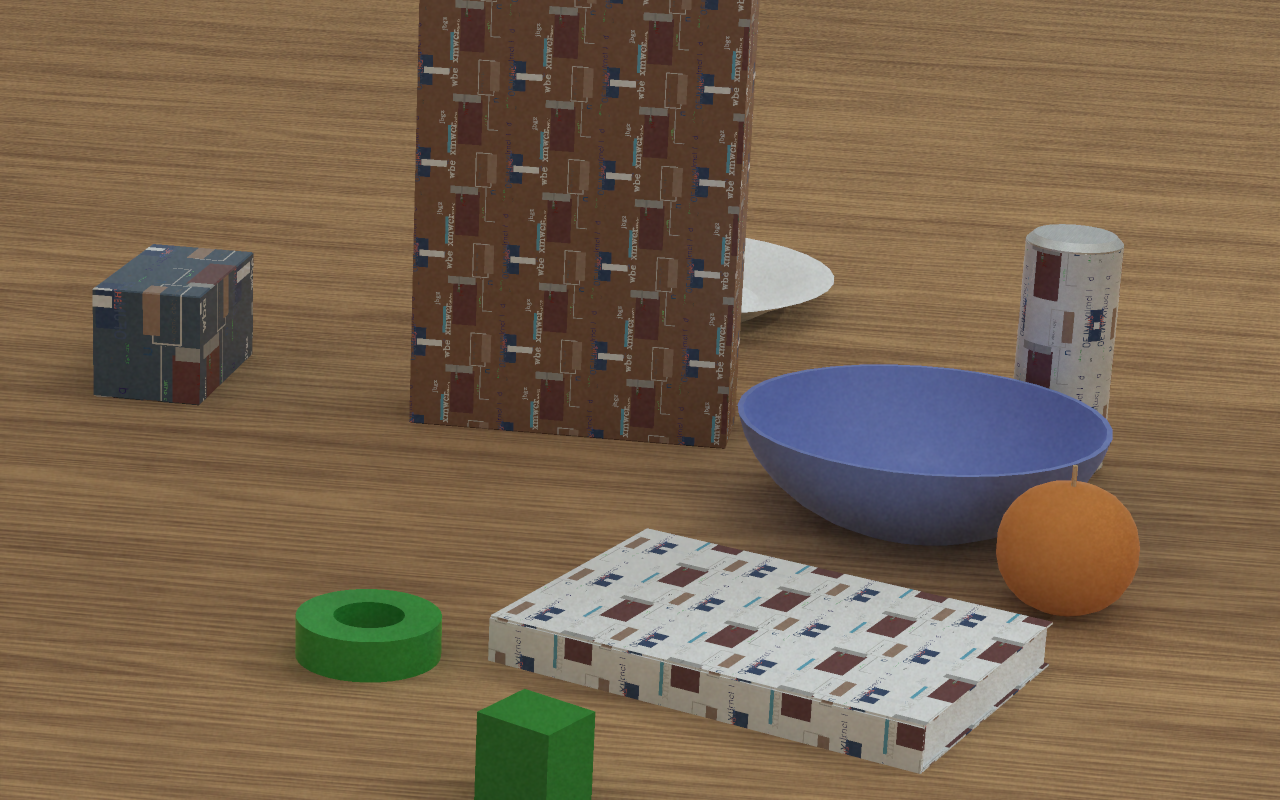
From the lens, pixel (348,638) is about 1.25 m away.
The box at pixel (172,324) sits 1.61 m from the camera.
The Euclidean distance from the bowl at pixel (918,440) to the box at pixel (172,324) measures 0.43 m.
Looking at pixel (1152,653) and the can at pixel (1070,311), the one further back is the can at pixel (1070,311).
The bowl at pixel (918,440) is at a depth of 1.56 m.
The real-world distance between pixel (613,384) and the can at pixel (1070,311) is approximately 0.26 m.
